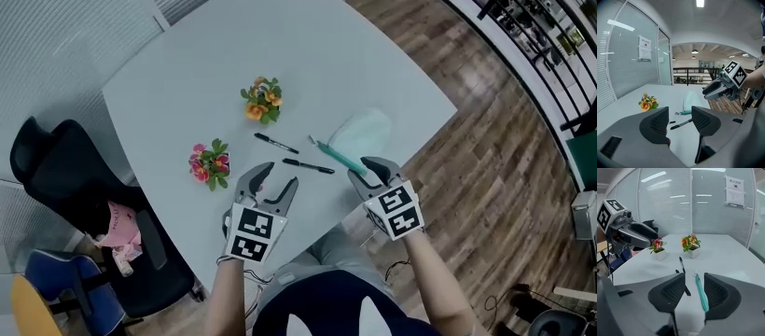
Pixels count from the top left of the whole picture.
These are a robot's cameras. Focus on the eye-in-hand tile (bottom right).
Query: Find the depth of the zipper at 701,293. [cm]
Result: 19.9 centimetres
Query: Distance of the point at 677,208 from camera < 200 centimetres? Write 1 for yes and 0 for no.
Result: 1
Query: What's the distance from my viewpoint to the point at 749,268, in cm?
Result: 22.7 centimetres
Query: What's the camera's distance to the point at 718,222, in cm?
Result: 76.4 centimetres
